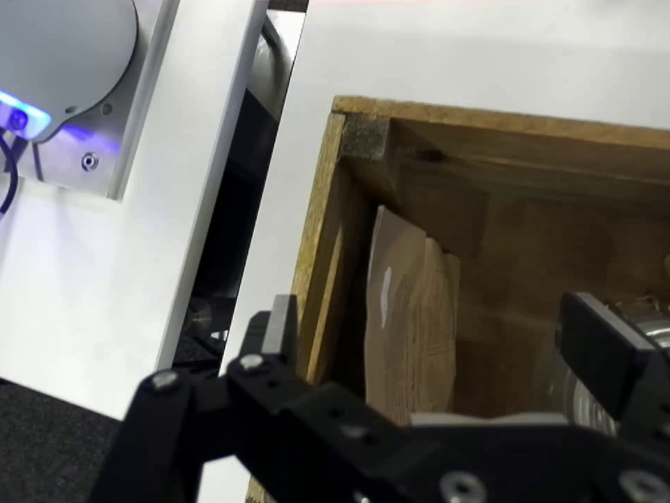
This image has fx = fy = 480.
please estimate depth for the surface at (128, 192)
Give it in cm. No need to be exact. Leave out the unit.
41
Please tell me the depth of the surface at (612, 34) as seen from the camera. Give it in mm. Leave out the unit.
357
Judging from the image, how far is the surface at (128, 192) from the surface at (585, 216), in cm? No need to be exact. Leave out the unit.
36
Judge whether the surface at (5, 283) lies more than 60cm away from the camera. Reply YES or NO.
NO
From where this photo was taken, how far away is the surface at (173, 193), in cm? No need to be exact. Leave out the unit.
40
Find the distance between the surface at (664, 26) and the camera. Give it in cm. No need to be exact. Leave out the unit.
35
